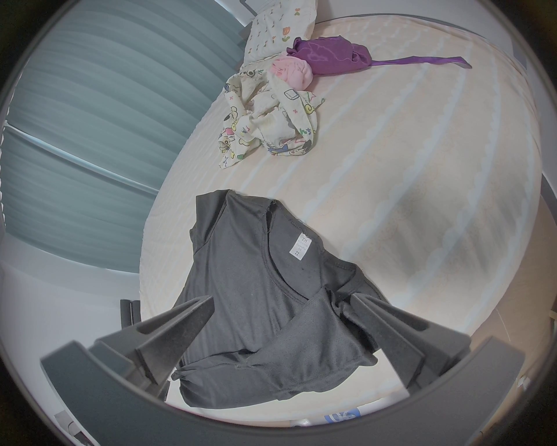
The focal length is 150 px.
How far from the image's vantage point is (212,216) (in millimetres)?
315

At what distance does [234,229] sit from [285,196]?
0.375 feet

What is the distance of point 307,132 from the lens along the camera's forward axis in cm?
20.5

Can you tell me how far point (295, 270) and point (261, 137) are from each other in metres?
0.217

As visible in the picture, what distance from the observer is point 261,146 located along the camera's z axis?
0.311 meters

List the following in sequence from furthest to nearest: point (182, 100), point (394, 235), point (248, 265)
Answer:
point (182, 100) > point (248, 265) > point (394, 235)

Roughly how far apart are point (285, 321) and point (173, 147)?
1.627 m

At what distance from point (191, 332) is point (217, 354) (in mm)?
267

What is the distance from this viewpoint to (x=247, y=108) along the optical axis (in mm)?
279

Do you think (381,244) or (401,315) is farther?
(381,244)

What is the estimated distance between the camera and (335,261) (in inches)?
6.17

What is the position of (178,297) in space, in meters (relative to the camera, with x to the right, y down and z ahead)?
(-0.280, 0.208, 0.348)

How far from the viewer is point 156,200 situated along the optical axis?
1.020 m

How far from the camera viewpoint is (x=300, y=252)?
19.5 cm

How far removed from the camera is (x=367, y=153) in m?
0.172

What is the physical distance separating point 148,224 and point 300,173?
1.353 meters

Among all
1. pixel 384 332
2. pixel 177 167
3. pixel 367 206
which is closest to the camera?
pixel 384 332

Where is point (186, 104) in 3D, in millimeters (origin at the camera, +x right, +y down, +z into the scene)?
(-794, -1032, 961)

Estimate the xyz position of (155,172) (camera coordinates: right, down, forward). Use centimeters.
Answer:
(-122.0, -49.9, 119.0)

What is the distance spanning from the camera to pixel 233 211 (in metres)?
0.286

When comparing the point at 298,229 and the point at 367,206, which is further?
the point at 298,229

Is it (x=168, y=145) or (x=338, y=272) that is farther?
(x=168, y=145)

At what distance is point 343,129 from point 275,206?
16.5 centimetres
